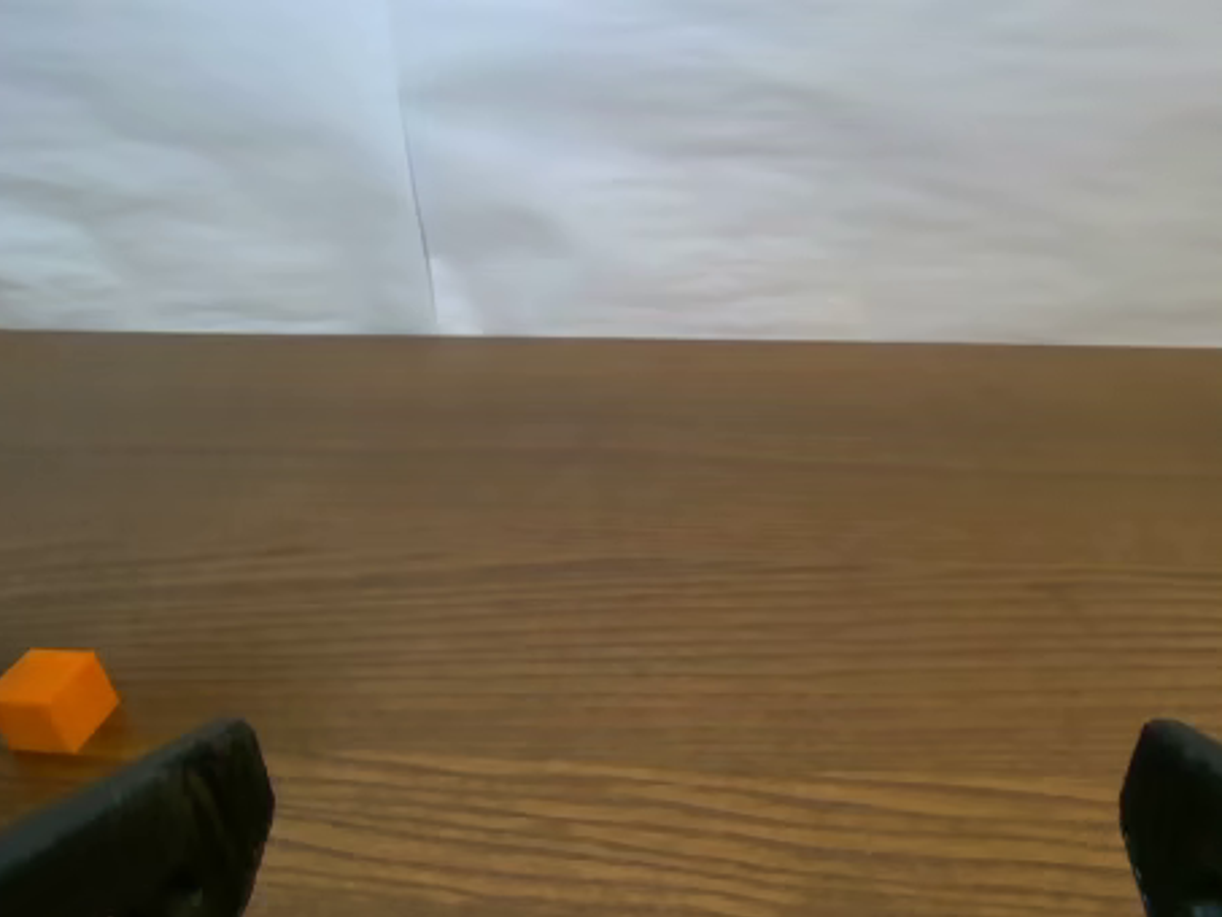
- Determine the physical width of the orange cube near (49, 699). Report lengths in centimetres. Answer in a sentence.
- The span of the orange cube near (49, 699) from edge to edge is 4.4 centimetres.
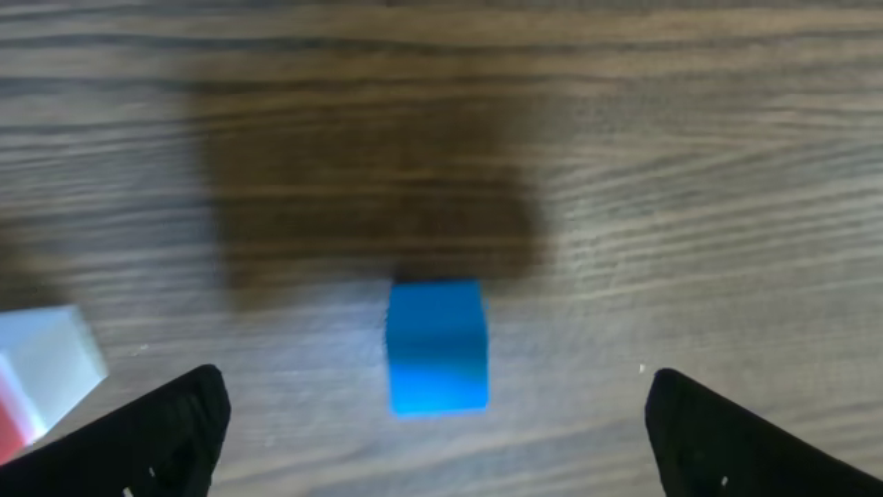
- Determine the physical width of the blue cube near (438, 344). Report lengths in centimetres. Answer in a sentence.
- The span of the blue cube near (438, 344) from edge to edge is 2.5 centimetres.
